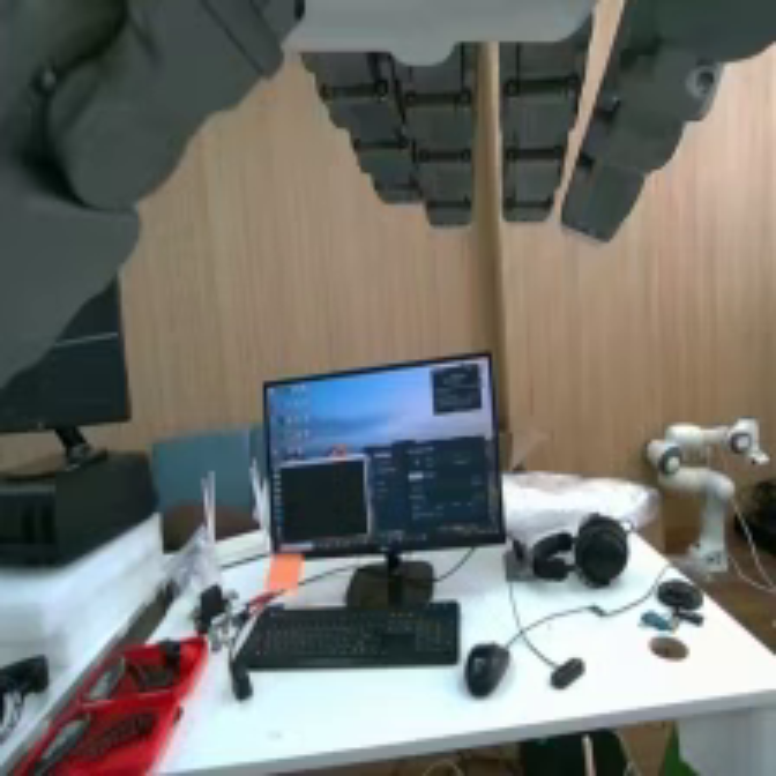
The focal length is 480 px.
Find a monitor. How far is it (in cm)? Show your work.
Location: (407, 459)
Opposite edges: (267, 463), (495, 448)
Size in pixels = √((495 − 267)² + (463 − 448)²) = 228 px
Physical size ≈ 53.1 cm
Distance from the camera = focal length × physical size / size in pixels = 480 × 53.1 / 228 = 111.8 cm
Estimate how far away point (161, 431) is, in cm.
287.4
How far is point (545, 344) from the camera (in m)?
2.563
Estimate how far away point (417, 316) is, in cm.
284.1
